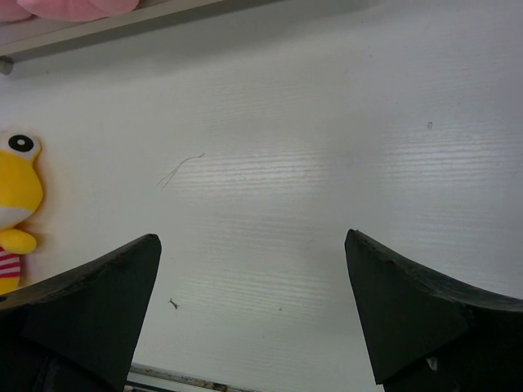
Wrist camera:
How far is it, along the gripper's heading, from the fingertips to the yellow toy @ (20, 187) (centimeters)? Still 16.7 centimeters.
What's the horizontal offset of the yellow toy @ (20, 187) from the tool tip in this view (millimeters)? 274 millimeters to the left, approximately.
